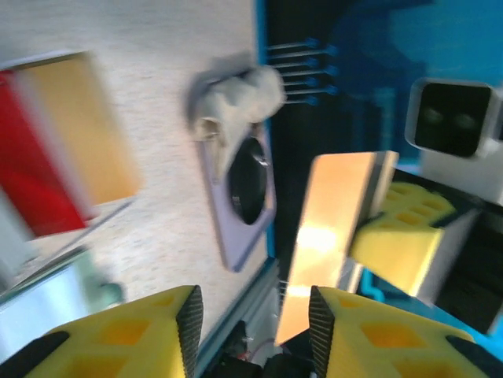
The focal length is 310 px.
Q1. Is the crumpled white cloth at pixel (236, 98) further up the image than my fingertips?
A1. Yes

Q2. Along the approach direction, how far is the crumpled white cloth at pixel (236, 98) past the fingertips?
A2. About 353 mm

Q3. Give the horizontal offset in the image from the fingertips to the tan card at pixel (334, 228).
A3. 33 mm right

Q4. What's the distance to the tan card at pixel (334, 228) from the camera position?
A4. About 128 mm

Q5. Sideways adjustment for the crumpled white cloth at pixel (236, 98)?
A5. 27 mm left

